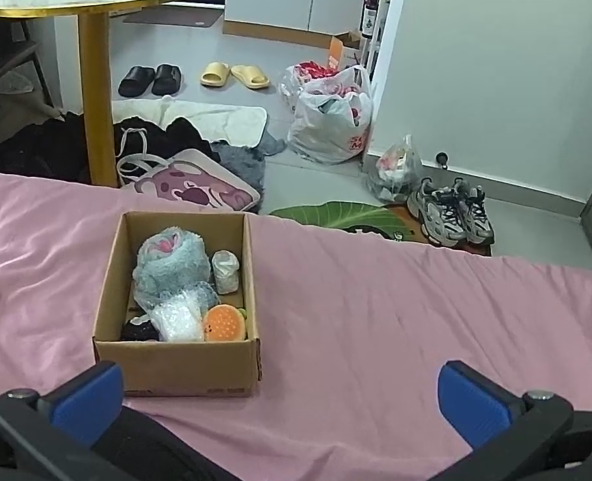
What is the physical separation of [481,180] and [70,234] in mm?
1399

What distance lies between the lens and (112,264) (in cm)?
47.9

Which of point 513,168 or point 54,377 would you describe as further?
point 513,168

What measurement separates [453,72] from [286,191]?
0.65 m

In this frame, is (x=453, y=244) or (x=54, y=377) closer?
(x=54, y=377)

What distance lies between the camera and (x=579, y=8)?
3.835ft

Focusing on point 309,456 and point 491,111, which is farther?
point 491,111

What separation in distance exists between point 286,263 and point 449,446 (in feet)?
1.01

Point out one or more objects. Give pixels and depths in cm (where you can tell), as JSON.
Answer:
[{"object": "small pale toy", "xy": [226, 268], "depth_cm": 55.5}, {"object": "orange burger toy", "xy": [224, 322], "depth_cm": 49.7}, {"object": "fluffy grey-blue plush", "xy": [167, 265], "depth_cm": 51.3}, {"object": "clear bubble-wrap bag", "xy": [177, 320]}, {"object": "cardboard box", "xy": [174, 372], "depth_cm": 42.9}, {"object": "pink bed sheet", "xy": [385, 311], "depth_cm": 59.1}]

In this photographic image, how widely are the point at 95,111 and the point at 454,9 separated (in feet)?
3.39

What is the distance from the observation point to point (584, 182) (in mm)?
1567

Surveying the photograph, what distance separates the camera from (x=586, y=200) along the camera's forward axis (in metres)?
1.61

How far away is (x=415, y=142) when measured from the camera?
1.57 metres

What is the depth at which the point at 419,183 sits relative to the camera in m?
1.48

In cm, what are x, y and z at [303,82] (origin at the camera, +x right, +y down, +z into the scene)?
(2.8, -58.6, 174.1)

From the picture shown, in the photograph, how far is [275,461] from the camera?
0.41m

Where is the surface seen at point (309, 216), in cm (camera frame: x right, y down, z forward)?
(4.0, -7.0, 142.4)

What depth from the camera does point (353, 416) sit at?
0.47 metres
